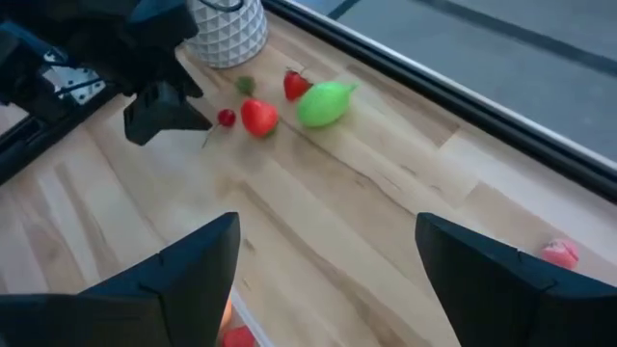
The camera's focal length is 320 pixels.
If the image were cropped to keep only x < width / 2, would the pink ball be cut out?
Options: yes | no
yes
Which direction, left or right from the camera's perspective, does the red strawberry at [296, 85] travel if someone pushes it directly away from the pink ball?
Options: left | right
left
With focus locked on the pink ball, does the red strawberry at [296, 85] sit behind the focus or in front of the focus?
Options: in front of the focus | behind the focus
behind the focus
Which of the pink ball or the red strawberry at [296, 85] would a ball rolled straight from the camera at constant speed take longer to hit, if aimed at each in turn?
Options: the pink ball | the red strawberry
the red strawberry
